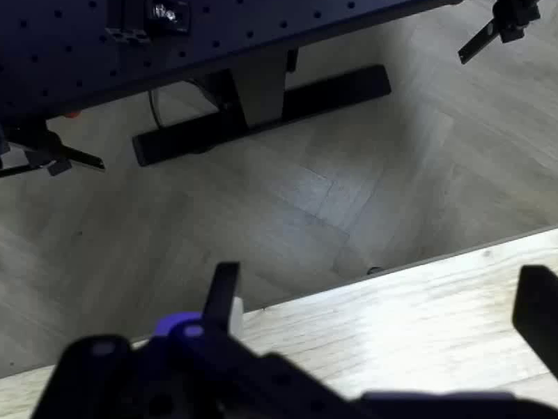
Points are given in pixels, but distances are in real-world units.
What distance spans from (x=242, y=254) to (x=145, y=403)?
1.129 metres

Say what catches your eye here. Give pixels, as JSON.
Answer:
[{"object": "dark perforated table", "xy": [67, 44]}]

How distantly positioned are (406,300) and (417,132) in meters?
0.796

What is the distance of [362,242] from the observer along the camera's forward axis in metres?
1.232

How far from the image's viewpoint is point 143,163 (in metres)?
1.214

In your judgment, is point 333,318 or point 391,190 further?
point 391,190

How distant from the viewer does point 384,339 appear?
0.510m

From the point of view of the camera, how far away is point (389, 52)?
1225 mm

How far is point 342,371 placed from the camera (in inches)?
20.03

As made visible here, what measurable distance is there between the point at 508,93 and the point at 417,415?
50.83 inches

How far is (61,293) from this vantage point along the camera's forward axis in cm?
124.2

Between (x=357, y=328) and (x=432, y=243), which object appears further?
(x=432, y=243)

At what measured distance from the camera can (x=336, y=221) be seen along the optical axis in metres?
1.233

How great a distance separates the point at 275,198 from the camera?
4.052 feet

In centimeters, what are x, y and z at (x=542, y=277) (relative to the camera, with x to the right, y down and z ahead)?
(7.5, 1.9, 14.4)

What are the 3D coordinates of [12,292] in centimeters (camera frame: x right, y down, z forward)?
(-64.4, 20.2, 124.2)

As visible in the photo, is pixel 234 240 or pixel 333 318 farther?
pixel 234 240

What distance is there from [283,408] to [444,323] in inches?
18.35
